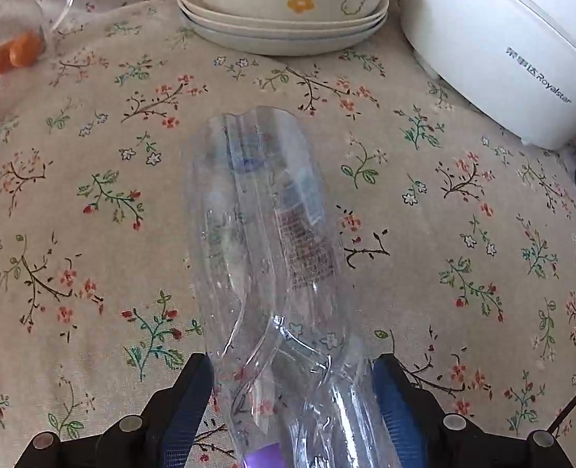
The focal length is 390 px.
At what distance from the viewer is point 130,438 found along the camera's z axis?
0.058m

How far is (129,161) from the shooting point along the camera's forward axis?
0.179 metres

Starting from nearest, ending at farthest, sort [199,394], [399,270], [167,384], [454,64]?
[199,394] → [167,384] → [399,270] → [454,64]

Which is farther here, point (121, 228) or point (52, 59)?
point (52, 59)

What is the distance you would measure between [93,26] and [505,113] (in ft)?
1.207

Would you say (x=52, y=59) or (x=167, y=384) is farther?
(x=52, y=59)

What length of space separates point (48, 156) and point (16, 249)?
0.063 m

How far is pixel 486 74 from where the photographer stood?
20.8 cm

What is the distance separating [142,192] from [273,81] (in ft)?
0.356

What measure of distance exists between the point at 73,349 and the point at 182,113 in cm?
14.5

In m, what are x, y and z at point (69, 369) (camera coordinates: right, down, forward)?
(-0.104, 0.060, 0.129)

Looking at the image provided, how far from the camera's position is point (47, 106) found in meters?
0.198

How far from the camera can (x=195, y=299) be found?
0.487 ft

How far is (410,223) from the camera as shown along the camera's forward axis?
0.179m

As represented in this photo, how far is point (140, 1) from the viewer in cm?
26.2

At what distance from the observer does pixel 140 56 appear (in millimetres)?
220

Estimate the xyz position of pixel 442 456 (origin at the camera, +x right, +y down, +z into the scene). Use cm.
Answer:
(3.2, 4.5, 5.5)

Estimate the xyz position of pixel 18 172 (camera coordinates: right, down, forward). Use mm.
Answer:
(-177, -47, 173)

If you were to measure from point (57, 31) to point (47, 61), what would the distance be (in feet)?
0.191

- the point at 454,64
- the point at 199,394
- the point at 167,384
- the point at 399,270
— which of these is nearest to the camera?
the point at 199,394

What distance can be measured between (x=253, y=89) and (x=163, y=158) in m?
0.072

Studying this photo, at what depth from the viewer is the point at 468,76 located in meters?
0.219
